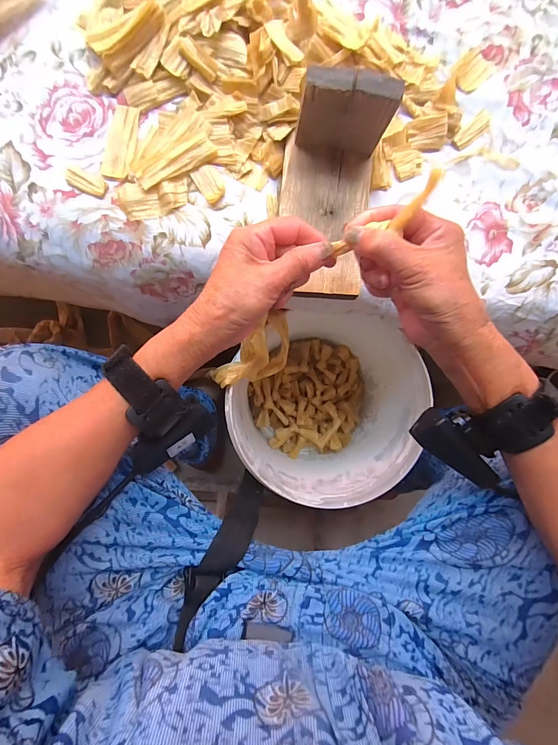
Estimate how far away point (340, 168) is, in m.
0.27
